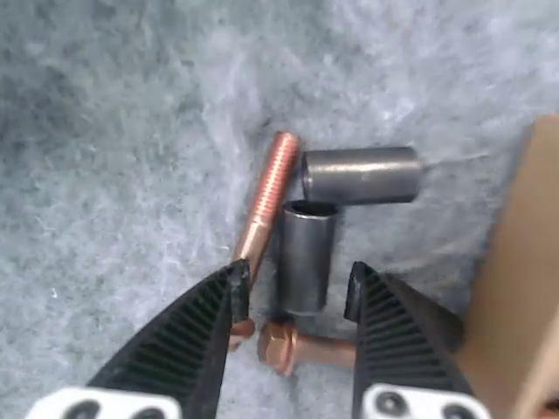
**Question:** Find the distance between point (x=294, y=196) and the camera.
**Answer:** 143 millimeters

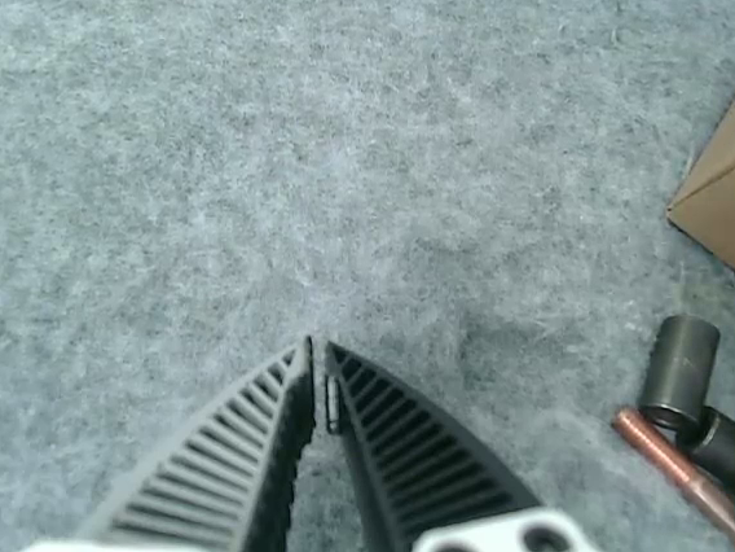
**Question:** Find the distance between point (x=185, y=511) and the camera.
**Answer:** 83 millimeters

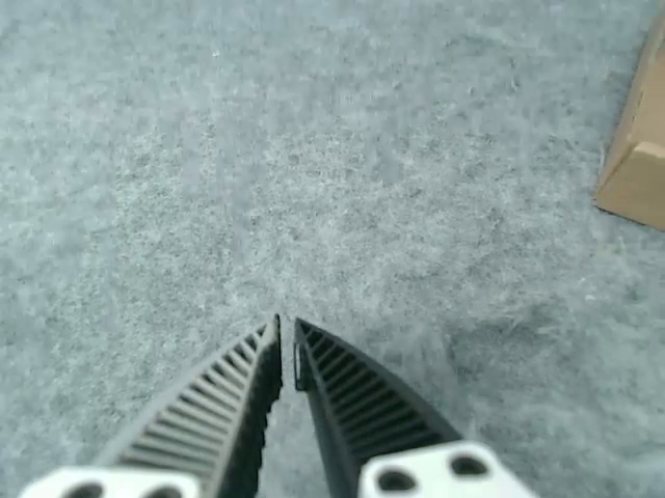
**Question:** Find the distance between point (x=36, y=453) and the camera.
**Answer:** 182 millimeters

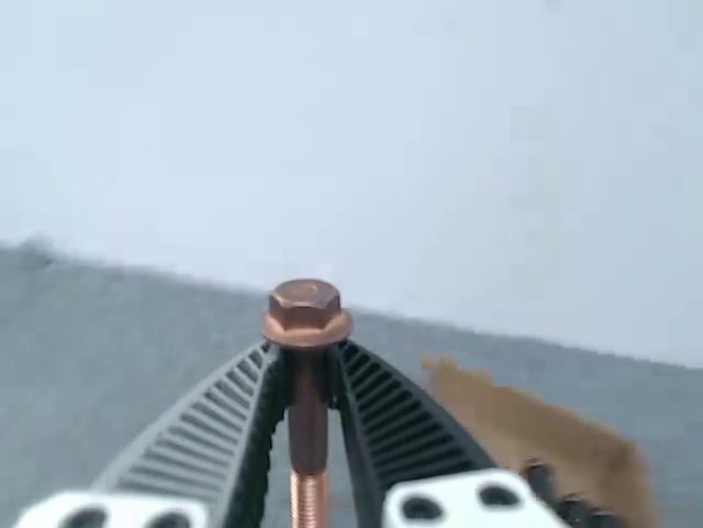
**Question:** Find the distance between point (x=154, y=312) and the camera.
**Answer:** 398 millimeters

